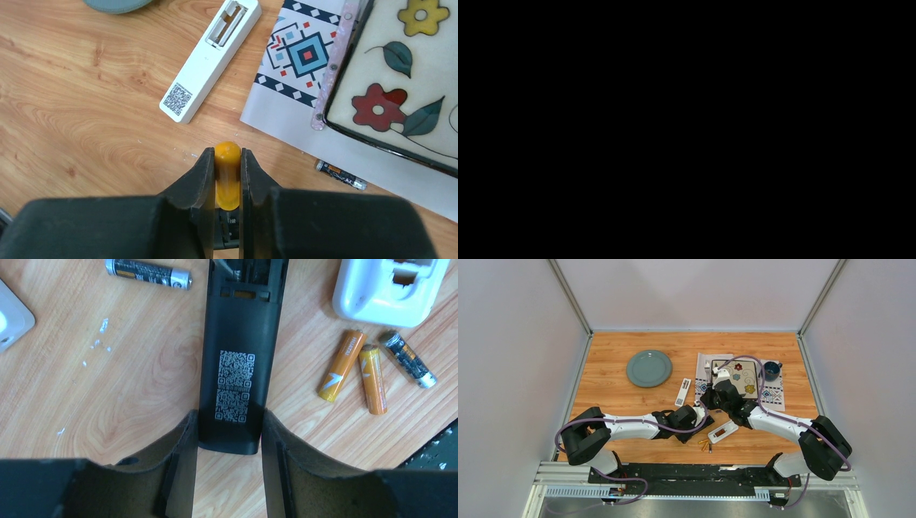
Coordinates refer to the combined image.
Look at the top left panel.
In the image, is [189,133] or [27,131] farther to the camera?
[27,131]

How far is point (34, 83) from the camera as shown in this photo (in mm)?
373

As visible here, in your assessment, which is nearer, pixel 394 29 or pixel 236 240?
pixel 394 29

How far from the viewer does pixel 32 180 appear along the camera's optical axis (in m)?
0.355

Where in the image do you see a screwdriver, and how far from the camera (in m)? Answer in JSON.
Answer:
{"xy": [227, 186], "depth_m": 0.134}

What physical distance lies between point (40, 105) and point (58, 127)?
59 millimetres

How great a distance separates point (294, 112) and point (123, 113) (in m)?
0.215

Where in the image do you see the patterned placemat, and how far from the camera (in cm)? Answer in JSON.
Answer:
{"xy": [302, 108], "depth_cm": 21.8}

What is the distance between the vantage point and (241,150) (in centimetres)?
13.3

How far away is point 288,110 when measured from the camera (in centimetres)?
22.1

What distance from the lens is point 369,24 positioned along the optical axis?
0.616 ft

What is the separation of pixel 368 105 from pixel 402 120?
2.6cm

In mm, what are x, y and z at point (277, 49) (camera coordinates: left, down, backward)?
(-50, -77, -226)

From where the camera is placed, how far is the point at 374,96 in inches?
7.43

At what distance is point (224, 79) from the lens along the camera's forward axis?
25.5 cm

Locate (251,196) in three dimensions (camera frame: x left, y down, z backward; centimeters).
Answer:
(-0.8, 2.2, -7.4)

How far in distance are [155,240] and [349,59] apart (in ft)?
0.676

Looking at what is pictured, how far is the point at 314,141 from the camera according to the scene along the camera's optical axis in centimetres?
21.2

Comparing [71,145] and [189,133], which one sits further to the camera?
[71,145]
